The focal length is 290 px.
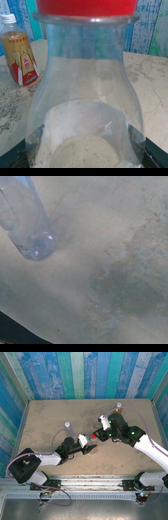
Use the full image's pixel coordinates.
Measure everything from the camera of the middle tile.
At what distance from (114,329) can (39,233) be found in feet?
0.475

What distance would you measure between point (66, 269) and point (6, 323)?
0.215m

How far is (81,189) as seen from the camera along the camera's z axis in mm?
438

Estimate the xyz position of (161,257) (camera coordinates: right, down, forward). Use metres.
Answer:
(0.091, -0.001, 0.373)

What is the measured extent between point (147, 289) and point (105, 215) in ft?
0.395

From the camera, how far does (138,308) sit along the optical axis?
349mm

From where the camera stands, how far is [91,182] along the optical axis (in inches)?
17.34

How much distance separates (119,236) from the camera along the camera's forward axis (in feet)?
1.294

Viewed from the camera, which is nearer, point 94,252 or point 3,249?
point 94,252

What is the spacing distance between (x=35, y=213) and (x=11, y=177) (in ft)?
0.198

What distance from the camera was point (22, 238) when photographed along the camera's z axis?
0.338 m

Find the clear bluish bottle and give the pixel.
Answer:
[14, 206]

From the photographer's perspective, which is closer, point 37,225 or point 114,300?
point 37,225

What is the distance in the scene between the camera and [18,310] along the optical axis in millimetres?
370

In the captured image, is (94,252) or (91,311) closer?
(91,311)

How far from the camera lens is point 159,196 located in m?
0.411

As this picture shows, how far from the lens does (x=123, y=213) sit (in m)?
0.408

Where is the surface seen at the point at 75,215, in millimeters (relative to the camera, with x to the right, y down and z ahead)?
(-14, -63, 420)
